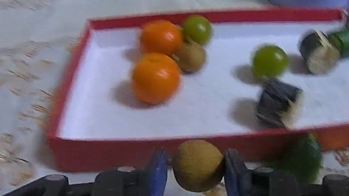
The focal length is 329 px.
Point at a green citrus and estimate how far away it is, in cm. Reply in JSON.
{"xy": [197, 28], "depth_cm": 33.8}
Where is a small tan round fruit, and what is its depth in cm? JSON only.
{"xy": [198, 164], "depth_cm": 13.2}
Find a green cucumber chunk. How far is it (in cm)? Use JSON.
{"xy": [346, 40], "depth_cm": 32.4}
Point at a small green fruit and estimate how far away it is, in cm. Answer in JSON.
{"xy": [302, 159], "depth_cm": 19.5}
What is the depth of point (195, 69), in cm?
30.7
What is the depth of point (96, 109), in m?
0.272
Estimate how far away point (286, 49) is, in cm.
35.3
